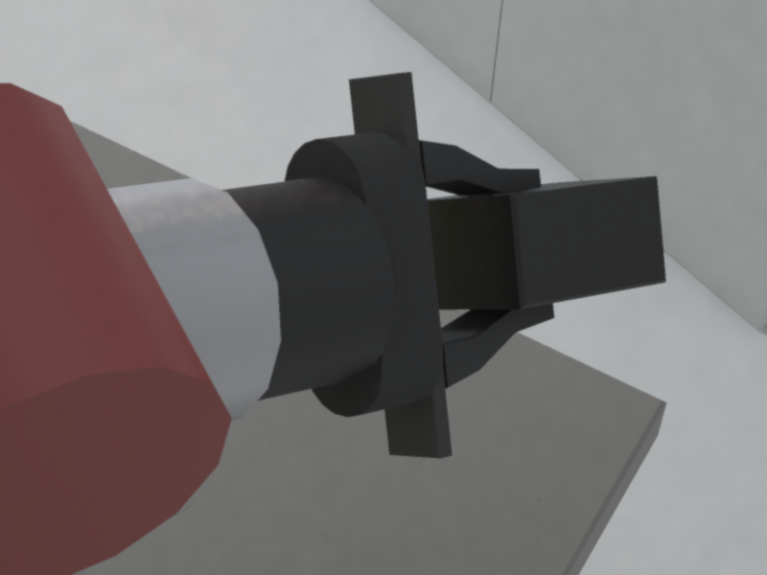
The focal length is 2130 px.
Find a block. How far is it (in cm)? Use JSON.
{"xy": [546, 243], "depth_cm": 67.5}
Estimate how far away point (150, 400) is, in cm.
52.7
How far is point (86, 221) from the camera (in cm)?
54.3
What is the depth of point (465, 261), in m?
0.683
